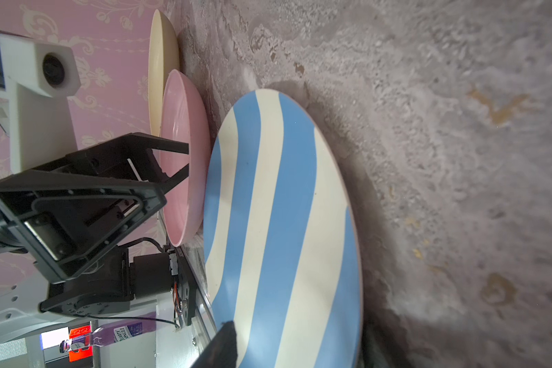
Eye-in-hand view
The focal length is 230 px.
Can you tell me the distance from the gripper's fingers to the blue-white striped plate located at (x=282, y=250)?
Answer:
About 5.1 centimetres.
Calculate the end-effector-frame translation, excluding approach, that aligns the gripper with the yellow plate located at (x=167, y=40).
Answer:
Left 18.8 centimetres / up 13.3 centimetres.
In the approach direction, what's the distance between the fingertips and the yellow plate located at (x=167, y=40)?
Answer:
About 32.5 centimetres.
